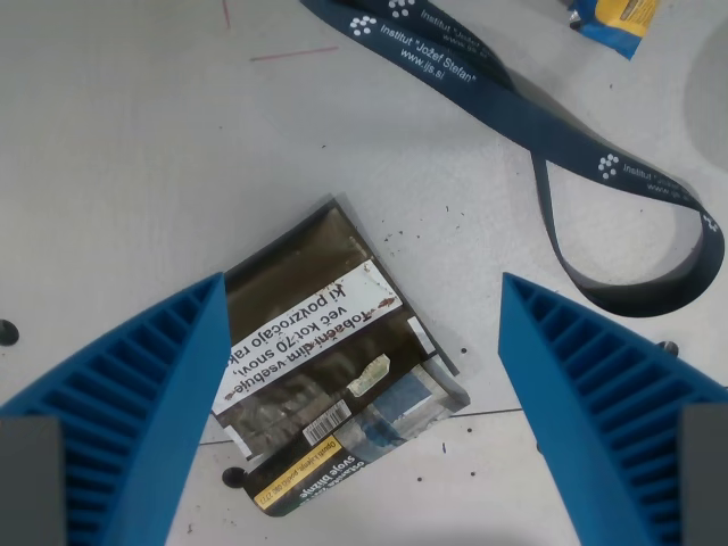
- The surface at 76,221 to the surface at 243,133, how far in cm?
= 10.8
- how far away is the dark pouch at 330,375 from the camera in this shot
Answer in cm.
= 41.7
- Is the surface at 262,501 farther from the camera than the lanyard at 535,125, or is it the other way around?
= surface at 262,501
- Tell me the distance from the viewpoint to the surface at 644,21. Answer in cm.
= 32.4
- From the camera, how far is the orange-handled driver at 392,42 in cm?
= Not visible.
